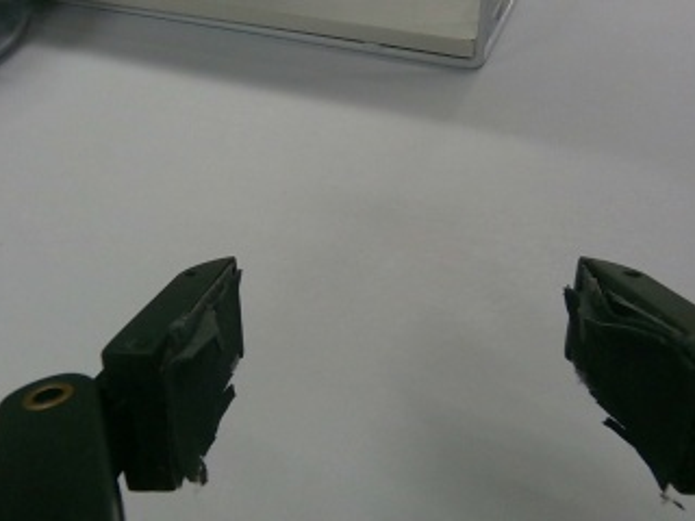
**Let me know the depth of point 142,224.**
20.7cm

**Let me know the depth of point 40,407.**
6.3cm

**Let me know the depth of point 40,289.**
19.4cm

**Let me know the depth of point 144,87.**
26.5cm

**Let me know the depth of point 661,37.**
23.5cm

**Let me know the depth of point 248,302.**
17.9cm

